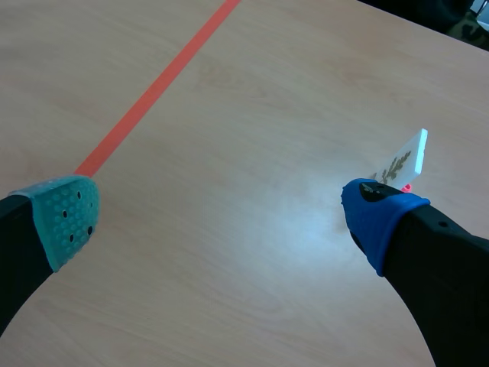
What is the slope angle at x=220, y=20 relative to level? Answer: about 0°
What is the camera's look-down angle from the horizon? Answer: about 64°
